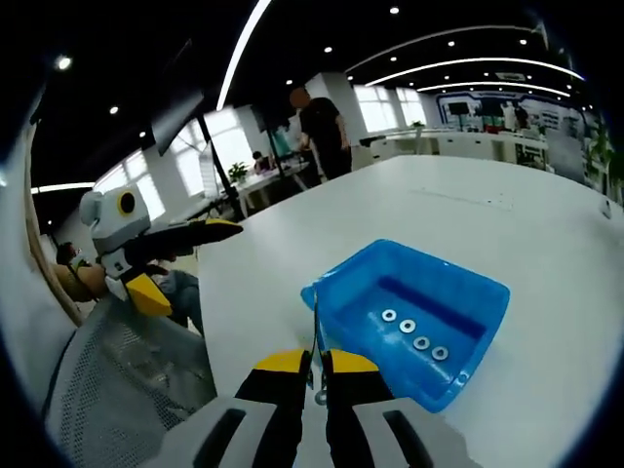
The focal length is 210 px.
[request] how far away is the point at <313, 206> from the camera in this shot
Roughly is fine. Tell me briefly.
[reply] 62 centimetres or so.
[request] So how far away from us is the point at <315, 285> in this picture? Roughly is fine. Tell me briefly.
[reply] The camera is 21 centimetres from the point at <315, 285>.
[request] What distance is the point at <364, 85> from the camera at? Roughly is fine. Tell me briefly.
[reply] The camera is 400 centimetres from the point at <364, 85>.
[request] Check which of the point at <170, 124> and the point at <272, 136> is farther from the camera. Tell me briefly.
[reply] the point at <272, 136>
[request] Say the depth of the point at <399, 257>. Roughly is fine. Tell me briefly.
[reply] 22 centimetres or so.
